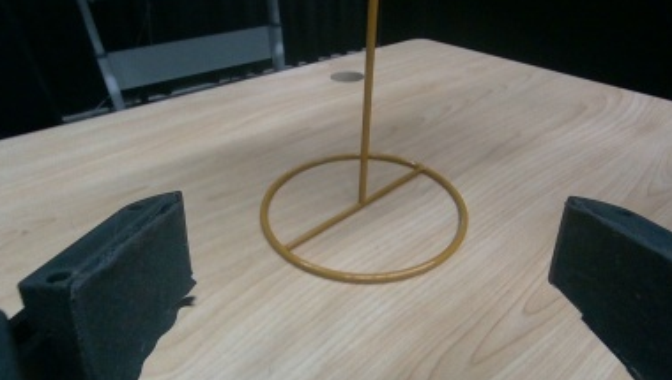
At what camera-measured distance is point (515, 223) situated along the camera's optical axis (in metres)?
0.284

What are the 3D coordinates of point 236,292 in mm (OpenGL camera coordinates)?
(-62, -64, -235)

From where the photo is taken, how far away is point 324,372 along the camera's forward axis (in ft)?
0.630

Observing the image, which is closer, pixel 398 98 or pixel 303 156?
pixel 303 156

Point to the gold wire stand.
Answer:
(365, 218)

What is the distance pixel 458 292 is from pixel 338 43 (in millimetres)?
2460

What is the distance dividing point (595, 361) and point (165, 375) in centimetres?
21.9

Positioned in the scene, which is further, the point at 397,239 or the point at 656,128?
the point at 656,128

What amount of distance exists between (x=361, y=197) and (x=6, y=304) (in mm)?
241

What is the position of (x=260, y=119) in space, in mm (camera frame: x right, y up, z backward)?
(-87, 82, -443)

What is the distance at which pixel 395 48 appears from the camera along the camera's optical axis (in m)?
0.675

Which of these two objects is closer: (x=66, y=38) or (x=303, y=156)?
(x=303, y=156)

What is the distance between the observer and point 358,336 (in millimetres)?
208

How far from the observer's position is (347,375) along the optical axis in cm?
19.0

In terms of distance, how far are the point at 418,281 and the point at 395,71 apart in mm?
410

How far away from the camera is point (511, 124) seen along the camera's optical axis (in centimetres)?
41.8

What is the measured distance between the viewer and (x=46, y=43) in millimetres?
1429

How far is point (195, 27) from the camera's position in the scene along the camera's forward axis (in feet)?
5.953
